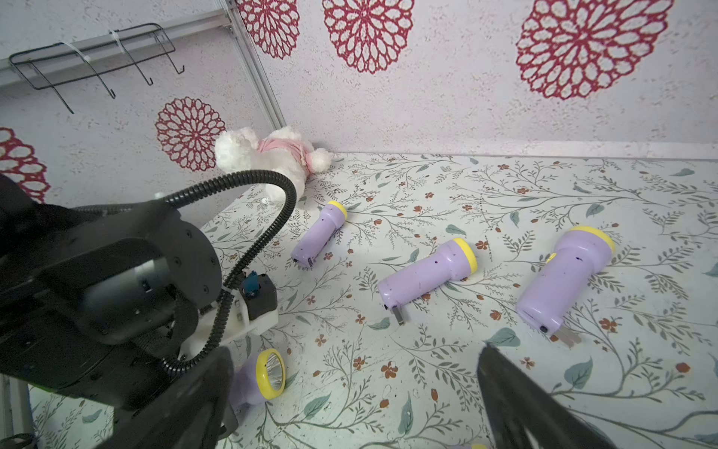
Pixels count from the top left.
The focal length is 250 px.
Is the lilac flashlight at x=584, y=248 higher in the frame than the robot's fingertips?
yes

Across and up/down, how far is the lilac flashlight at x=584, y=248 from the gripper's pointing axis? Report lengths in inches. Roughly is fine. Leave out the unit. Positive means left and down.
(-9, 2)

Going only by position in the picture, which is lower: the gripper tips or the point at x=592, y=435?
the point at x=592, y=435

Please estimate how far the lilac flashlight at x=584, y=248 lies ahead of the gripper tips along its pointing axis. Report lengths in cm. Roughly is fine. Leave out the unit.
16

